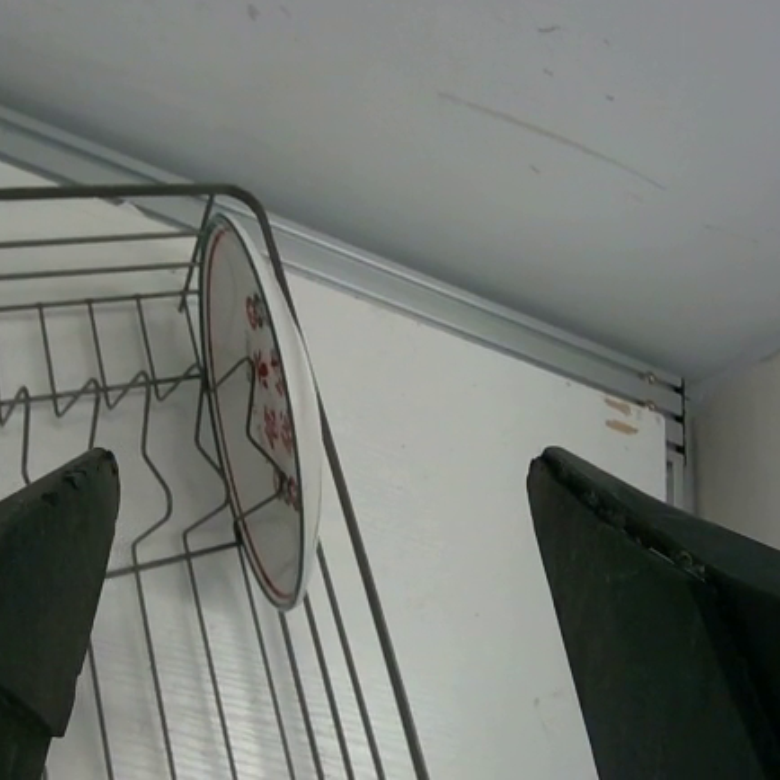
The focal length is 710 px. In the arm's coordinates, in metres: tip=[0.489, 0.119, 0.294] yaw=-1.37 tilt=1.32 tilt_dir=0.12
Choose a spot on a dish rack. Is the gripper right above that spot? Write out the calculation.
Dish rack: at (20, 389)
Where the gripper would land: (161, 620)
Gap right in the image ~ -0.098 m
Gap up in the image ~ 0.130 m
Image right, in the arm's axes = (cos(yaw), sin(yaw)) = (cos(-1.37), sin(-1.37)) = (0.199, -0.980)
Image up, in the arm's axes = (-sin(yaw), cos(yaw)) = (0.980, 0.199)
Move = gap right * image right + gap up * image up = -0.098 * (0.199, -0.980) + 0.130 * (0.980, 0.199) = (0.108, 0.122) m
New position = tip + move = (0.489, 0.119) + (0.108, 0.122) = (0.597, 0.241) m
Distance to move = sqrt(0.108**2 + 0.122**2) = 0.163 m
Lined up (within 0.02 m)? 0.163 >= 0.02, so no
